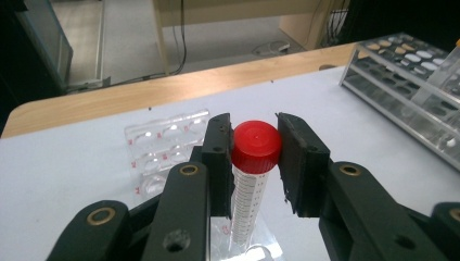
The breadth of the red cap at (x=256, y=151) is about 1.7 centimetres.
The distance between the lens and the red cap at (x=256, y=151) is 8.2 centimetres.
